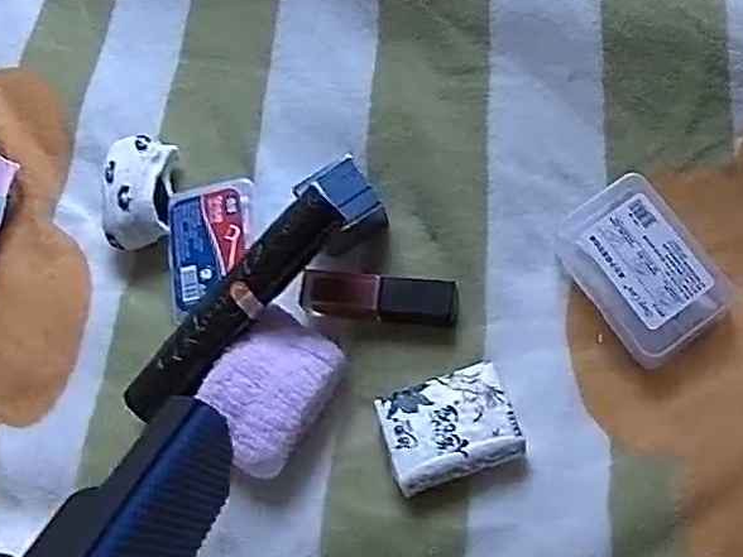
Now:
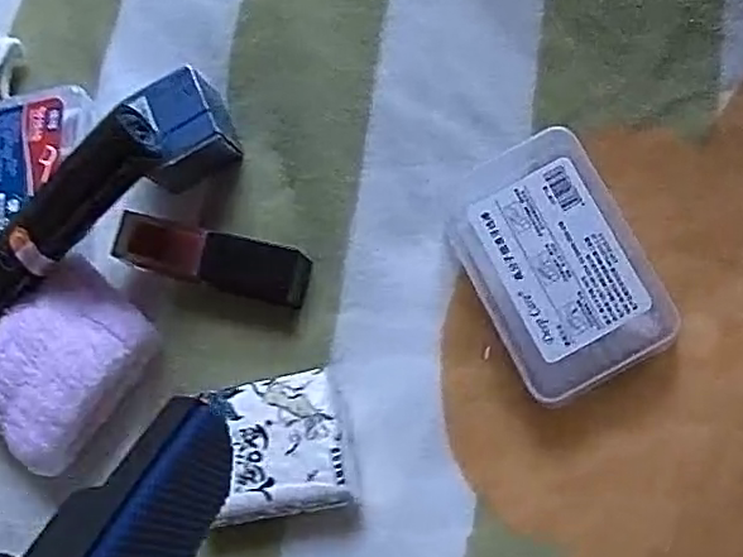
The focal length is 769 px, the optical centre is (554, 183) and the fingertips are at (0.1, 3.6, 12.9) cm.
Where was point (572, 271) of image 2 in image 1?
[657, 268]
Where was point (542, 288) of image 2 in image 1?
[639, 281]
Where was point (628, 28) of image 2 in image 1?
[665, 102]
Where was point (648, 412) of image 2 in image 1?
[720, 361]
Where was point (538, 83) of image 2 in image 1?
[607, 148]
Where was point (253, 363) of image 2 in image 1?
[426, 369]
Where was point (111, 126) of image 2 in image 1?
[311, 200]
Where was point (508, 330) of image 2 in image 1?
[615, 317]
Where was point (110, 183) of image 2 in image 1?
[315, 242]
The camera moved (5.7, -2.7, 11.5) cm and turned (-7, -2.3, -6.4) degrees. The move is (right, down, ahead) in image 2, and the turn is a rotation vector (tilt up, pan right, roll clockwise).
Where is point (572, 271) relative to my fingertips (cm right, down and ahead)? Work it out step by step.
Match in image 1: (657, 268)
Lens distortion: small
Corrected for the turn = (657, 268) rotated by (7, 2.3, 6.4) degrees = (683, 187)
Parallax in x = 683 - 572 = 111 px
Pixels from centre = 683 - 554 = 129 px
Depth = (focal length × move right - pixels from centre × move ahead) / parallax = (769 × 5.7 - 129 × 11.5) / 111 = (4383.3 - 1483.5) / 111 = 2899.8 / 111 = 26.1 cm
Right of the camera = (x - centre x) × depth / focal length = (572 - 554) × 26.1 / 769 = 0.6 cm
Down from the camera = (y - centre y) × depth / focal length = (271 - 183) × 26.1 / 769 = 3.0 cm
From the fingertips = (right, down, depth) - fingertips = (0.6, 3.0, 26.1) - (0.1, 3.6, 12.9) = (0.5, -0.6, 13.2) cm
Would closing now pinch that exact spot? no
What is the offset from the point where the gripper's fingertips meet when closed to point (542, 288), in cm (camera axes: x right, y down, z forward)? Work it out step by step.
Match in image 1: (639, 281)
Lens distortion: small
Corrected for the turn = (639, 281) rotated by (7, 2.3, 6.4) degrees = (663, 197)
Parallax in x = 663 - 542 = 121 px
Pixels from centre = 663 - 554 = 109 px
Depth = (focal length × move right - pixels from centre × move ahead) / parallax = (769 × 5.7 - 109 × 11.5) / 121 = (4383.3 - 1253.5) / 121 = 3129.8 / 121 = 25.9 cm
Right of the camera = (x - centre x) × depth / focal length = (542 - 554) × 25.9 / 769 = -0.4 cm
Down from the camera = (y - centre y) × depth / focal length = (288 - 183) × 25.9 / 769 = 3.5 cm
From the fingertips = (right, down, depth) - fingertips = (-0.4, 3.5, 25.9) - (0.1, 3.6, 12.9) = (-0.5, -0.1, 13.0) cm
Would closing now pinch that exact spot? no
